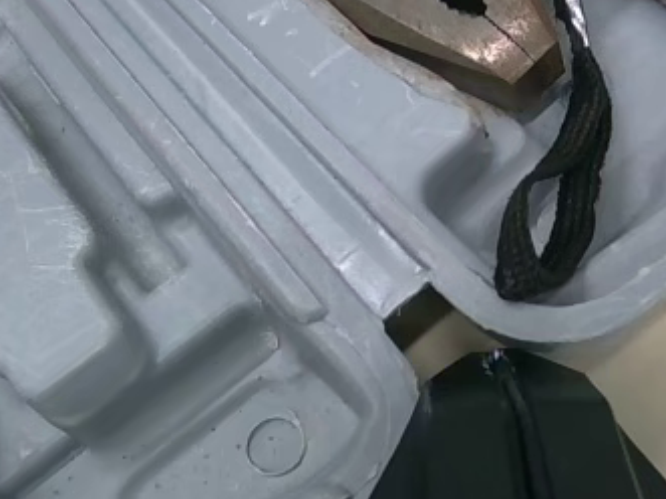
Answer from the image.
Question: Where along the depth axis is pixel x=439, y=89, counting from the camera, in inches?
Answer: 4.2

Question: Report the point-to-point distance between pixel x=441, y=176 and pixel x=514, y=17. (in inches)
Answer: 1.0

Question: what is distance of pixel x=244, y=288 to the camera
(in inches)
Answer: 4.2

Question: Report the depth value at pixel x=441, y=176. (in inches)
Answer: 4.0

